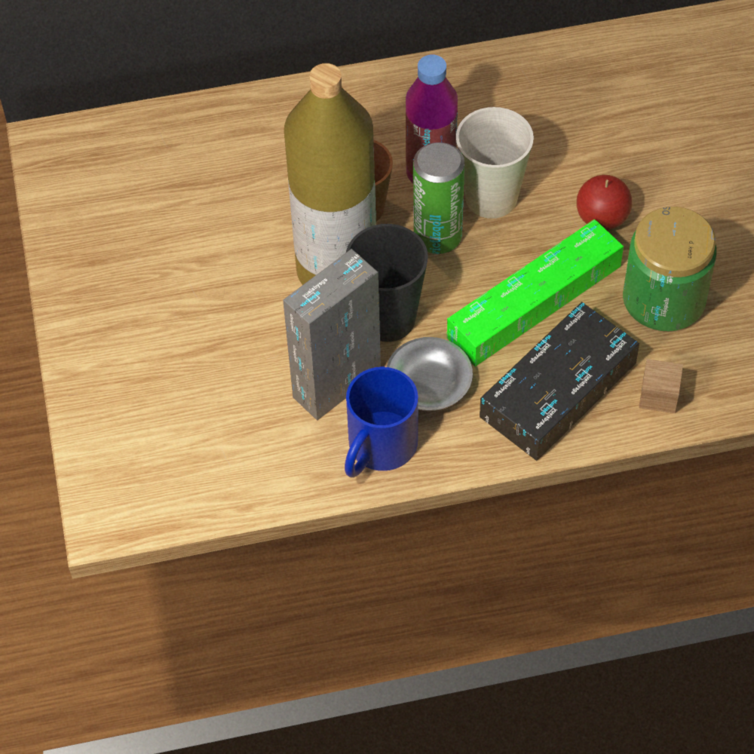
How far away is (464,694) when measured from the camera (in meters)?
1.499

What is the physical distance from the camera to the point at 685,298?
2.003 metres

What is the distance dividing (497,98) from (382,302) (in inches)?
14.84

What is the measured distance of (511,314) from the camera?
202.5 cm

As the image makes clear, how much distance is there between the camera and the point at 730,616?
152.1 cm

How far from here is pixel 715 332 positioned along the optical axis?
2.056 m

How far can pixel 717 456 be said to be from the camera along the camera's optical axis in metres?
2.992

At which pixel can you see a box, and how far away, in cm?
[534,292], 203.9 cm

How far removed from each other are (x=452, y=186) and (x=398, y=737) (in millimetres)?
679

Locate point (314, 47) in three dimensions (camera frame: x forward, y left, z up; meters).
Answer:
(2.398, 0.077, 0.407)

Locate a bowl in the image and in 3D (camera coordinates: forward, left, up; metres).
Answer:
(434, 371), at (2.031, -0.060, 0.006)

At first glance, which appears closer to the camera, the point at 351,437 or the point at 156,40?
the point at 351,437

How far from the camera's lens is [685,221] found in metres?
1.995

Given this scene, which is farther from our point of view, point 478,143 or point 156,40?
point 156,40

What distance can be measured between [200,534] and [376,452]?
0.193 meters

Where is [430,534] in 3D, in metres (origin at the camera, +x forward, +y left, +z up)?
(2.929, -0.080, -0.237)

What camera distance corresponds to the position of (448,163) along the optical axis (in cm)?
201.3

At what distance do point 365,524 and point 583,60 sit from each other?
3.069 ft

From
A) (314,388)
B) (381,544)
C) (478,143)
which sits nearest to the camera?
(314,388)
